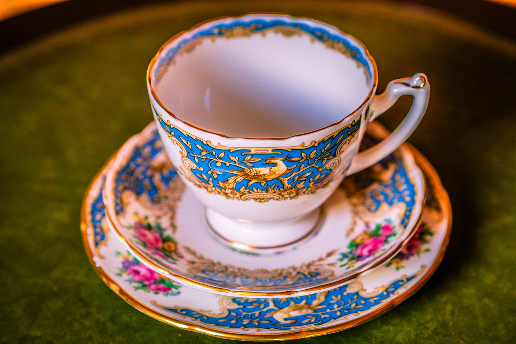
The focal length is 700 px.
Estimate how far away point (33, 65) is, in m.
0.40
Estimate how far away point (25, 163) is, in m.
0.34
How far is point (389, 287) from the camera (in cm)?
27.3
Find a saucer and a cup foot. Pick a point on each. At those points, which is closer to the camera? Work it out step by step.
Saucer: pixel (269, 310), depth: about 27.0 cm
Cup foot: pixel (263, 232), depth: about 30.0 cm
Comparison: 27.0 < 30.0
Closer to the camera: saucer
